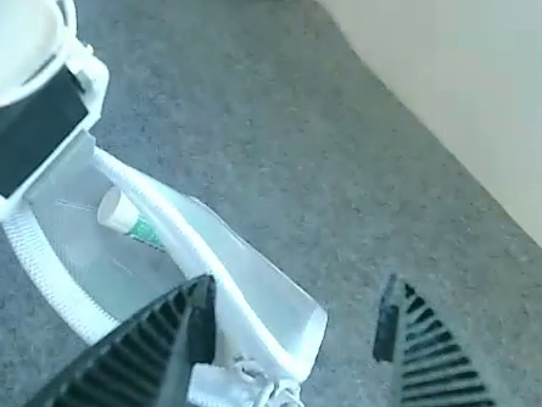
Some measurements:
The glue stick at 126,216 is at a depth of 23.8 centimetres.
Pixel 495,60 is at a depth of 50.3 centimetres.
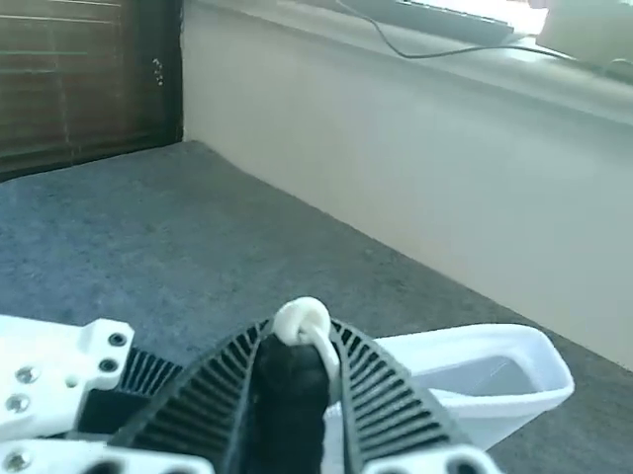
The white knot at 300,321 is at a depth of 10.8 centimetres.
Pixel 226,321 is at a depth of 49.3 centimetres.
